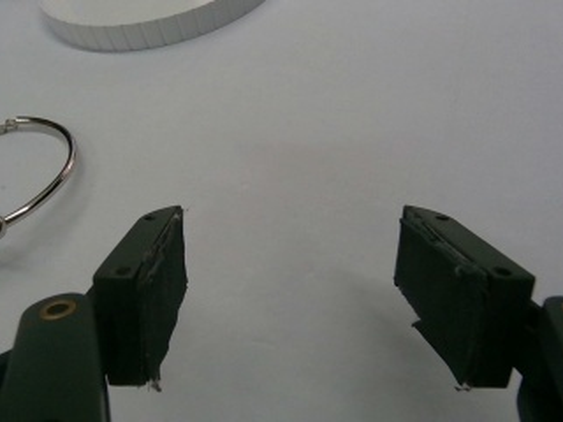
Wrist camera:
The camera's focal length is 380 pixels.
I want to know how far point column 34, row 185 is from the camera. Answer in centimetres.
16.2
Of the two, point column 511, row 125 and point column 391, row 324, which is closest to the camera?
point column 391, row 324
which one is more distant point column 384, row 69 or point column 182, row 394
point column 384, row 69
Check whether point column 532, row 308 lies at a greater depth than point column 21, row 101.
no
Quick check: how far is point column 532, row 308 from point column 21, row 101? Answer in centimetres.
23.8
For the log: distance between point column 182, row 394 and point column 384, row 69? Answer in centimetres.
16.2
